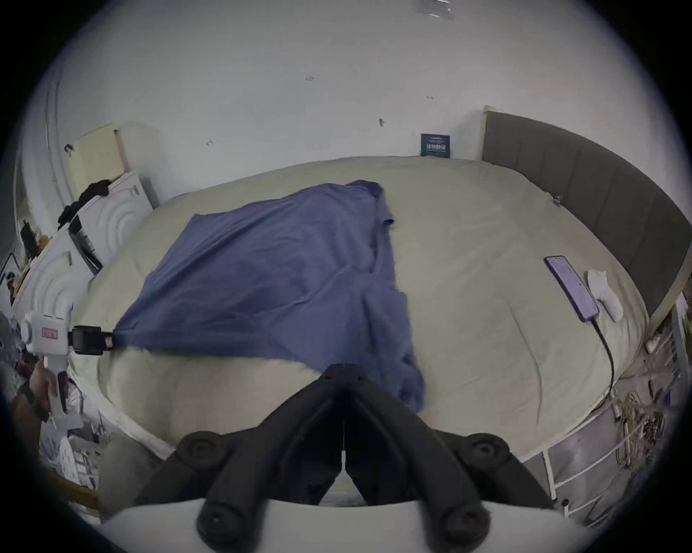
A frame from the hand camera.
Ranking the point at column 434, row 256 and the point at column 354, row 330 by distance from the camera, which comes out farther?
=> The point at column 434, row 256.
Length of the straight line joining the point at column 434, row 256 and the point at column 440, row 373, in mm?
=> 200 millimetres.
How far does the camera sit from the point at column 283, row 157, in mm?
=> 969 millimetres.
Which sits closer to the camera, the point at column 361, row 152 or the point at column 495, row 335, in this frame?
=> The point at column 495, row 335.
Find the depth of the point at column 290, row 109. Use mm.
=> 790 millimetres.
depth of the point at column 440, row 373
Use mm.
=> 197 millimetres.
How far is the point at column 354, row 330 located from the point at column 290, row 109, in mm?
=> 1113 millimetres.
